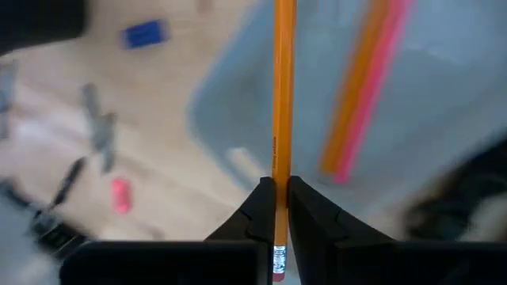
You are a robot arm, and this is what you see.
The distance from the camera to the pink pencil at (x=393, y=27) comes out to 17.5 cm.
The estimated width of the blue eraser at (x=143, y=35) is 2.0 cm.
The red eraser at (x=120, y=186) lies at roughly 34.5 cm from the camera.
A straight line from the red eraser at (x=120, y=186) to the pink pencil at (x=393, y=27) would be 35.3 cm long.
